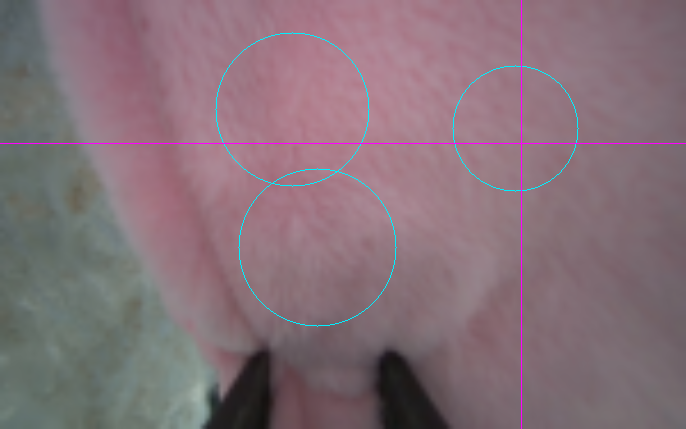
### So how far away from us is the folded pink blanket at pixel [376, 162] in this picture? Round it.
~3 in

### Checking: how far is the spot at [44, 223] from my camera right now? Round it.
~5 in

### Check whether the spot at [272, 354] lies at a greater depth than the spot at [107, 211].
no

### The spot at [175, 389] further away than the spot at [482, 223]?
yes

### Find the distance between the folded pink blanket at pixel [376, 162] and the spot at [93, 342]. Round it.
~7 in

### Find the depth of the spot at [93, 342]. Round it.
~5 in

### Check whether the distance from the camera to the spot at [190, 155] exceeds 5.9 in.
no

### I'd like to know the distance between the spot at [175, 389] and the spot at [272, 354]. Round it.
~4 in

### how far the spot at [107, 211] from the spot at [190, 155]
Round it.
~4 in

